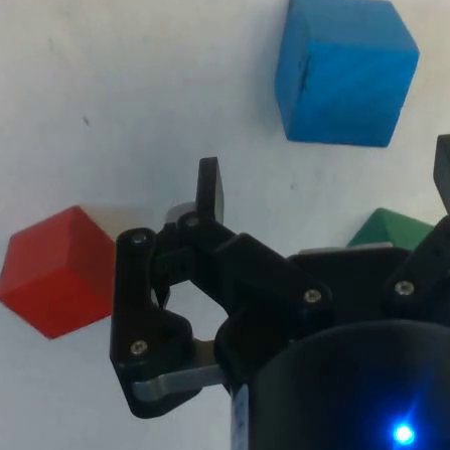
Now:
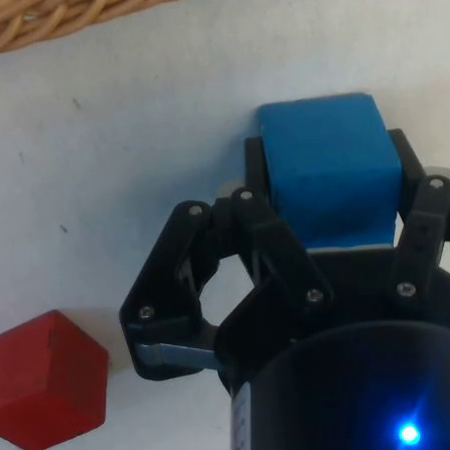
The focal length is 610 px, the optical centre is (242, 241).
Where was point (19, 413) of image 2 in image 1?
[40, 293]
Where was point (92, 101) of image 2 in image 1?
out of view
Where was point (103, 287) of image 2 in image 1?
[120, 186]
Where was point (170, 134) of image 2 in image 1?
[185, 28]
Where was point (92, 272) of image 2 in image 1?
[110, 169]
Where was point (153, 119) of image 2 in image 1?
[170, 11]
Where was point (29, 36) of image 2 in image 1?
out of view
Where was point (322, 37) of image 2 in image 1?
out of view
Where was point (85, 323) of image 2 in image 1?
[103, 224]
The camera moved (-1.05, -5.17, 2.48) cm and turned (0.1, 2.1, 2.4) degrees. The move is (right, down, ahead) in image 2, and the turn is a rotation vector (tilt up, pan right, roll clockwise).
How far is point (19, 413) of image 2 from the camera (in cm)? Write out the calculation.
Same point in image 1: (40, 293)
Lens distortion: small
Without the rotation = (40, 293) rotated by (-0.1, -2.1, -2.4) degrees = (17, 304)
Disparity in y = 304 - 413 = -109 px
Pixels from centre = 304 - 241 = 63 px
Depth = (focal length × move down - pixels from centre × move ahead) / disparity = (610 × (-5.17) - 63 × 2.48) / (-109) = (-3153.7 - 156.24) / (-109) = -3309.94 / (-109) = 30.4 cm
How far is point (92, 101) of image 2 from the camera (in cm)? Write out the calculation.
Same point in image 1: out of view, so can't triangulate
Depth ≈ 24.6 cm
